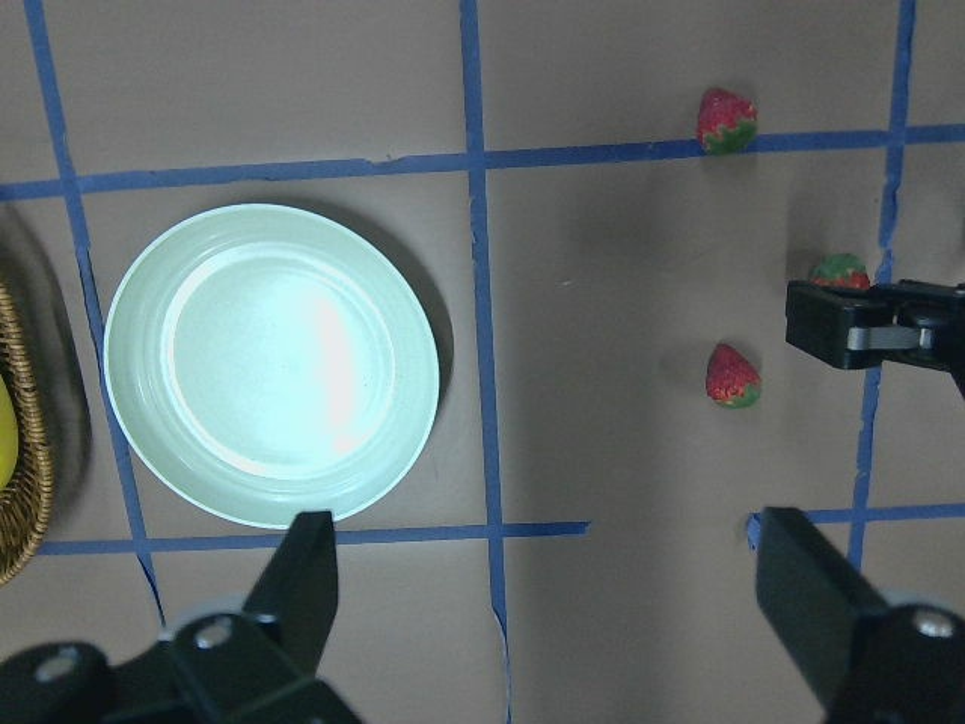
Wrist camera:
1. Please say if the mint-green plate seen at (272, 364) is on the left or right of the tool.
left
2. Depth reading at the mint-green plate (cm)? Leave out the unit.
43.4
